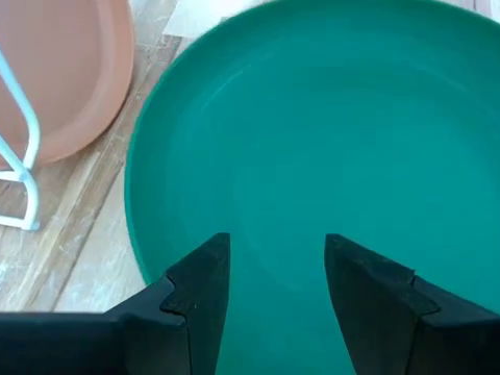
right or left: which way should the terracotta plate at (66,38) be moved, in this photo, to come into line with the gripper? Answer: right
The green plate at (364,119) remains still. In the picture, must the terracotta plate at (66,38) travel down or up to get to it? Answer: down
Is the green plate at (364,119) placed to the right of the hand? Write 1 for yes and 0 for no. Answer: 1
